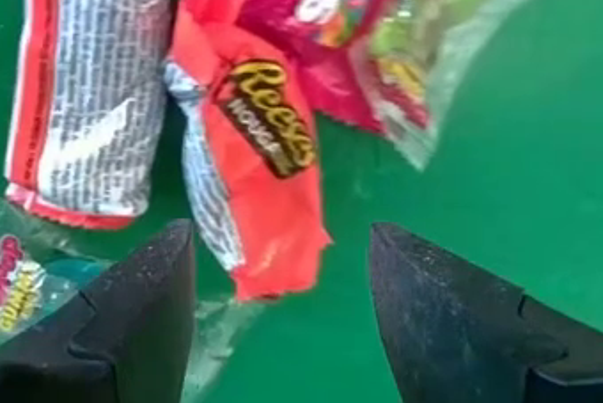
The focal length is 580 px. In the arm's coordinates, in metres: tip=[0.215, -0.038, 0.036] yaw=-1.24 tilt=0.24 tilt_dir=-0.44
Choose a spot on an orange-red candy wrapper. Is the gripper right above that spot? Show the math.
Orange-red candy wrapper: at (252, 176)
Spot straight below the gripper: (257, 209)
Offset right in the image ~ -0.002 m
Offset up in the image ~ 0.008 m
Image right, in the arm's axes = (cos(yaw), sin(yaw)) = (cos(-1.24), sin(-1.24)) = (0.325, -0.946)
Image up, in the arm's axes = (-sin(yaw), cos(yaw)) = (0.946, 0.325)
Move = offset right * image right + offset up * image up = -0.002 * (0.325, -0.946) + 0.008 * (0.946, 0.325) = (0.007, 0.004) m
Target = tip + move = (0.215, -0.038) + (0.007, 0.004) = (0.222, -0.034) m
Distance to move = sqrt(0.007**2 + 0.004**2) = 0.008 m
Lined up (within 0.02 m)? 0.008 < 0.02, so yes
